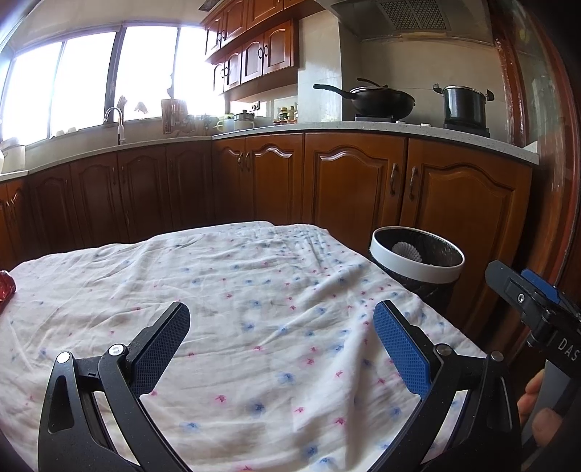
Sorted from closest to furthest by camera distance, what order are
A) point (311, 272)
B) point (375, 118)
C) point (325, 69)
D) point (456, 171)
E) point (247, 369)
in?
point (247, 369), point (311, 272), point (456, 171), point (375, 118), point (325, 69)

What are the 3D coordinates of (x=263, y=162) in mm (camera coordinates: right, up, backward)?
(-85, 398, -1129)

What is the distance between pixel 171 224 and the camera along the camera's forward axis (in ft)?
4.837

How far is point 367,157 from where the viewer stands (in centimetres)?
70.9

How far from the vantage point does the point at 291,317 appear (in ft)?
0.805

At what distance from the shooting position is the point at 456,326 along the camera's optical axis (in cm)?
57.3

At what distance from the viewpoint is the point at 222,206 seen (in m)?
1.590

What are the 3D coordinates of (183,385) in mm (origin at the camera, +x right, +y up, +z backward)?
(-84, -129, -152)

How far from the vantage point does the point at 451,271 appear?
277mm

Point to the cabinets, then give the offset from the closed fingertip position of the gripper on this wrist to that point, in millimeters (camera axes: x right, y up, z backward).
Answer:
(356, 181), offset (280, 243, -641)

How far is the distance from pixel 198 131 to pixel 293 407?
202.3 cm

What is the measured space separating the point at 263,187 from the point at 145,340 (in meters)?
1.157

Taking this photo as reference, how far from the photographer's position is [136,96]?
139.4 cm

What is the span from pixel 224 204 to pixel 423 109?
1.427m

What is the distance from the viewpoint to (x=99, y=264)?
0.327 m

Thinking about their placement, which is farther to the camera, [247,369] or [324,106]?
[324,106]

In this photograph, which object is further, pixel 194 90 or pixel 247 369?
pixel 194 90

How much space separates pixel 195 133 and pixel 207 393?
1.977 metres
